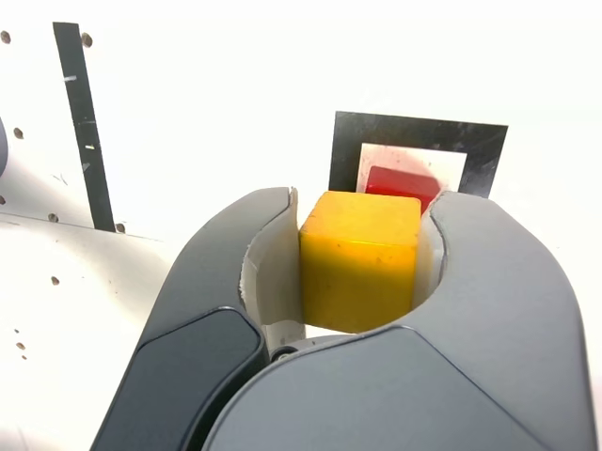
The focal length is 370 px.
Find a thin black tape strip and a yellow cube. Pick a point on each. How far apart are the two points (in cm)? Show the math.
Thin black tape strip: pixel (68, 37), depth ~ 24.0 cm
Yellow cube: pixel (372, 258), depth ~ 10.7 cm
Offset across the image ~ 22.0 cm
Depth offset = 24.0 - 10.7 = 13.3 cm
Straight-line distance = sqrt(offset across the image**2 + depth offset**2) = sqrt(22.0**2 + 13.3**2) = 25.7 cm
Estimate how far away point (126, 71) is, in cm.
24.1
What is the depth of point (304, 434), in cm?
5.0
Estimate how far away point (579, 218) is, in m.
0.214
